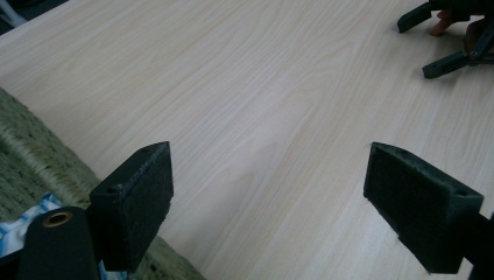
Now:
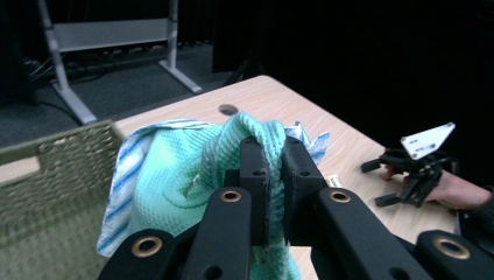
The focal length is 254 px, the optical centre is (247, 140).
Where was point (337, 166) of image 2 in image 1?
[358, 30]
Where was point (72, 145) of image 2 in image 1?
out of view
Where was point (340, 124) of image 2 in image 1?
out of view
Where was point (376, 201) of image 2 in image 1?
[425, 71]
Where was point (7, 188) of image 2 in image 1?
out of view
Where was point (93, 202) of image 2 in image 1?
out of view
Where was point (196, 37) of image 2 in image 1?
out of view
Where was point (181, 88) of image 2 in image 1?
out of view
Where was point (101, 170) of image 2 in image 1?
out of view
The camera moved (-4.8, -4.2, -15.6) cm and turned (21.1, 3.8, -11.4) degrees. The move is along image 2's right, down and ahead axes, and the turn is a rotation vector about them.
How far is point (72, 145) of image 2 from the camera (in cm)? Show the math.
Same point in image 1: out of view, so can't triangulate
Depth ≈ 31.4 cm
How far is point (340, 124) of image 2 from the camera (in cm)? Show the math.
Same point in image 1: out of view, so can't triangulate
Depth ≈ 69.0 cm
